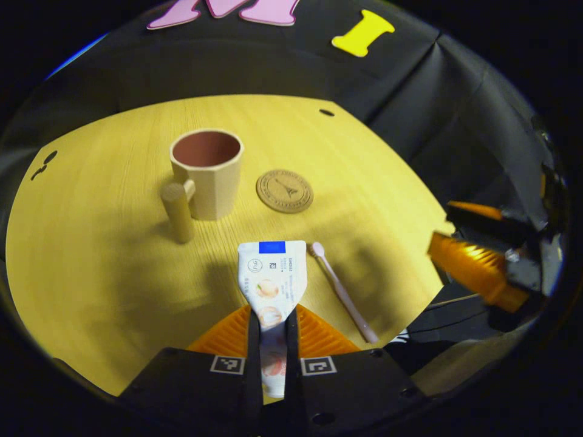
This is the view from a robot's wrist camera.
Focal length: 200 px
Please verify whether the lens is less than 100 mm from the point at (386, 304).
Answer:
no
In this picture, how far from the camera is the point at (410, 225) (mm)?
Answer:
~366 mm
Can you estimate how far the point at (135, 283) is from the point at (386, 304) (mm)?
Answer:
~346 mm
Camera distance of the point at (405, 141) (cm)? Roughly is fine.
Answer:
~70 cm
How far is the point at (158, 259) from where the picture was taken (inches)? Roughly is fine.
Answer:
~7 in
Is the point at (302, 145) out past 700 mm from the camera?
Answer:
no
